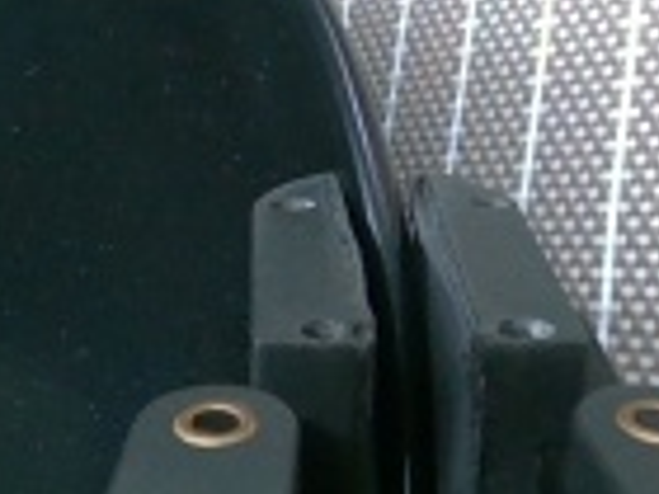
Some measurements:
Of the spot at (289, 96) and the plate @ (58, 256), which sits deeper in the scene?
Looks like the plate @ (58, 256).

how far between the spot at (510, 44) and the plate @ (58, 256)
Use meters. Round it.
~0.10m

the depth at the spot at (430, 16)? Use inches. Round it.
Estimated at 6in.

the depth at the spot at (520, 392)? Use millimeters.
Depth: 76mm.

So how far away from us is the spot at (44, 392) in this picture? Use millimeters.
188mm.

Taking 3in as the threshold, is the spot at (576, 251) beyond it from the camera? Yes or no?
Yes.

